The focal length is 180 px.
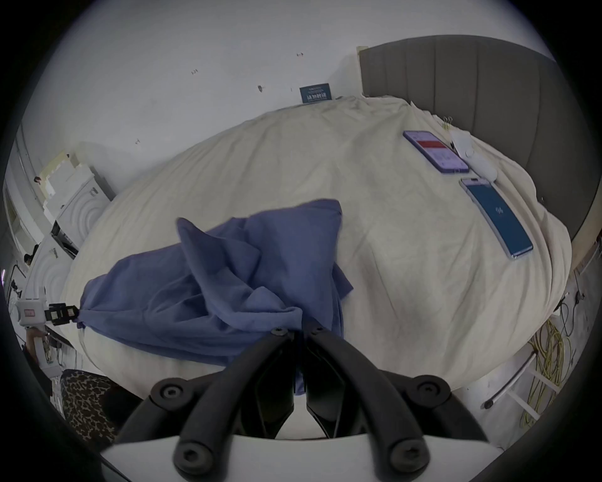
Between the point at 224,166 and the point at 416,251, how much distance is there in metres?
0.441

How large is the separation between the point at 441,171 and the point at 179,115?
4.421 feet

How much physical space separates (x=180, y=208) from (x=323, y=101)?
0.980m

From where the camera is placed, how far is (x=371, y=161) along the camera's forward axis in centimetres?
26.6

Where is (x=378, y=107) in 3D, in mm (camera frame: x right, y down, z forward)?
(269, -465, 468)

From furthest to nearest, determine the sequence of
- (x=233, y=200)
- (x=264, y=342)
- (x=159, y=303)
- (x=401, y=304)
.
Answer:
(x=233, y=200) → (x=159, y=303) → (x=401, y=304) → (x=264, y=342)

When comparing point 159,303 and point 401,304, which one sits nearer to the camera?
point 401,304

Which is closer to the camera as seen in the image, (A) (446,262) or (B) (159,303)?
(A) (446,262)

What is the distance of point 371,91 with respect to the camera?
0.633 metres

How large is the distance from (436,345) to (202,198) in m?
0.424

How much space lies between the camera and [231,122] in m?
0.894

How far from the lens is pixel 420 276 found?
0.466 ft

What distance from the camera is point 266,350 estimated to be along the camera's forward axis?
0.226ft

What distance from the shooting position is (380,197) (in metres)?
0.215

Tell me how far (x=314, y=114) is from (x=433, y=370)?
0.728 metres

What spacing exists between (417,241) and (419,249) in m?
0.010

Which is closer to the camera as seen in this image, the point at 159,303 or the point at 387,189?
the point at 159,303

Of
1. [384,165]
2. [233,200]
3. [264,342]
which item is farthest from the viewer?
[233,200]

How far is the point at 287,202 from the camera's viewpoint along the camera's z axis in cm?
24.8

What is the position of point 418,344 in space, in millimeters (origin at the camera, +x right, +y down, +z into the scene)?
(96, 85, 109)

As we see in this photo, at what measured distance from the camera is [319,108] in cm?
61.3

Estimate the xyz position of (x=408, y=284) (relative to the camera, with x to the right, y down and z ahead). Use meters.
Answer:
(0.098, 0.040, 0.142)

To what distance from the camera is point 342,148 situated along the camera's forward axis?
0.309 meters
